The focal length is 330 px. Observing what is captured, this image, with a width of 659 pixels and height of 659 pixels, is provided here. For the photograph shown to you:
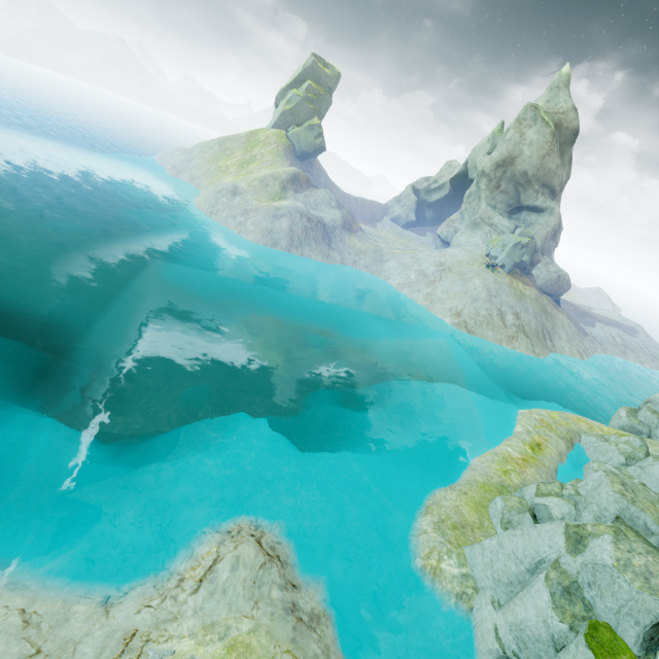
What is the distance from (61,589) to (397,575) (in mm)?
9774

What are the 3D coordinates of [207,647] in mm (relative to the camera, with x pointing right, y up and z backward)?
(-2691, -7005, -7266)

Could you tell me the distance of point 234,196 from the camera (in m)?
42.4

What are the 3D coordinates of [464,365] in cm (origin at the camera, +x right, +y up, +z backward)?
(1402, -368, -3412)

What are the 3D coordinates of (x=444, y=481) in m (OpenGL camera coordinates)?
(5.65, -7.48, -16.22)

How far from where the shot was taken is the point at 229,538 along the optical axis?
10.1 m

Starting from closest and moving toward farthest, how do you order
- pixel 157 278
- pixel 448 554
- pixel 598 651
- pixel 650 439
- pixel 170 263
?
pixel 598 651, pixel 448 554, pixel 650 439, pixel 157 278, pixel 170 263

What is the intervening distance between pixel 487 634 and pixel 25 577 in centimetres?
1273

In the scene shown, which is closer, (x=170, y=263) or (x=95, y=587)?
(x=95, y=587)

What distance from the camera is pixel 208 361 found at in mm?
28672

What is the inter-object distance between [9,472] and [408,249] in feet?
183

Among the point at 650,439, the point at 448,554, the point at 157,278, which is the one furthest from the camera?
the point at 157,278

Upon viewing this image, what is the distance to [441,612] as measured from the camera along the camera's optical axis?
10.8 meters

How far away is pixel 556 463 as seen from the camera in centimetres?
1966

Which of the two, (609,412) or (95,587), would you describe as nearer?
(95,587)

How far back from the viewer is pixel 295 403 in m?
24.0

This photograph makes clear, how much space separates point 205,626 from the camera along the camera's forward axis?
7.77 metres

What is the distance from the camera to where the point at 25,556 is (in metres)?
8.52

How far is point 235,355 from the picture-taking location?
30250 mm

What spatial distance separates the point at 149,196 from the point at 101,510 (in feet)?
172

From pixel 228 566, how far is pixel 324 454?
22.0 feet

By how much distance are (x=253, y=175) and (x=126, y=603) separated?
5131 cm

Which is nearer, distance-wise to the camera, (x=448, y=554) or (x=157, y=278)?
(x=448, y=554)
